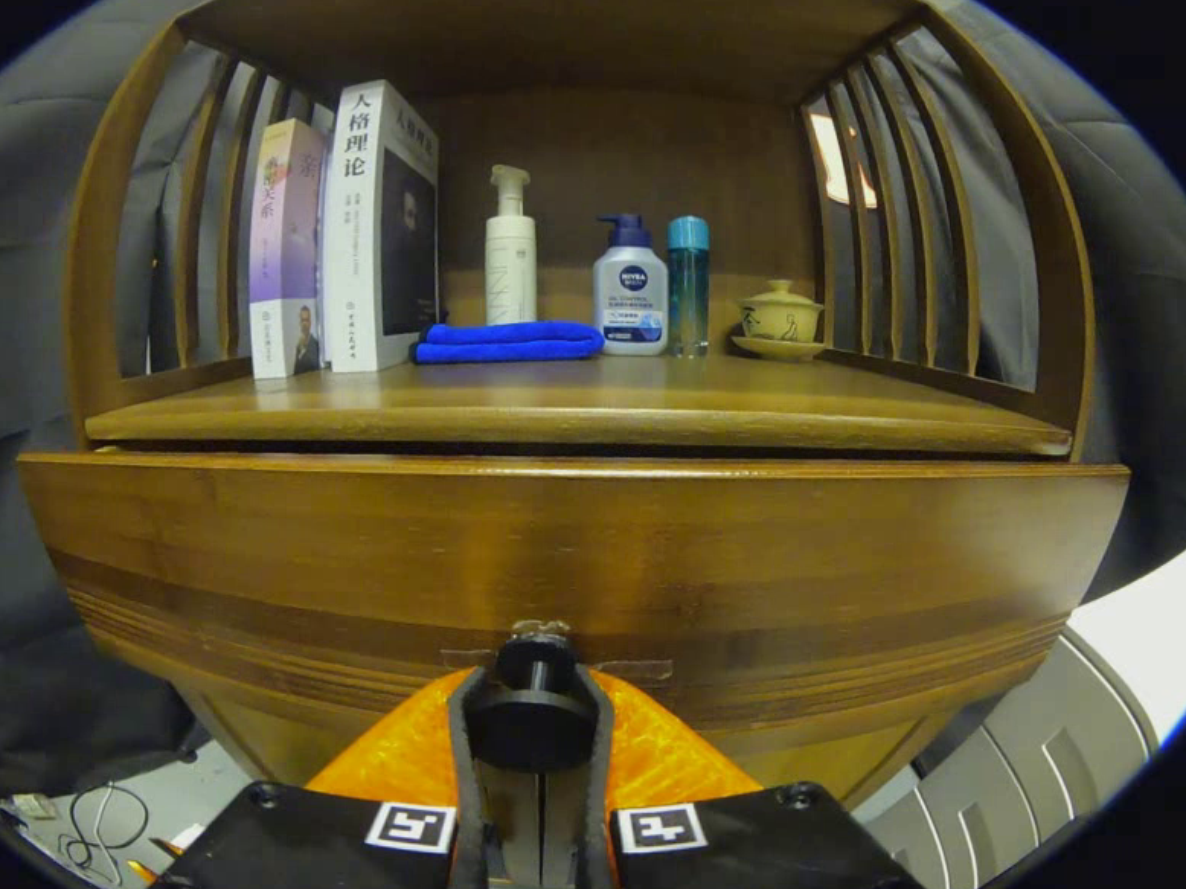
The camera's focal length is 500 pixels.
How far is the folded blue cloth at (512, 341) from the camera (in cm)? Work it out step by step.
Physical size ~ 13.3 cm
Edge pixels: (418, 344), (604, 339)
Size in the image = sqrt((604 - 418)**2 + (344 - 339)**2) = 186 px
Distance from the camera = focal length * physical size / size in the image = 500 * 13.3 / 186 = 35.8 cm
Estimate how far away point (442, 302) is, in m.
0.48
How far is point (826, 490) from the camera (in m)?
0.13
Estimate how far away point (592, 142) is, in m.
0.41
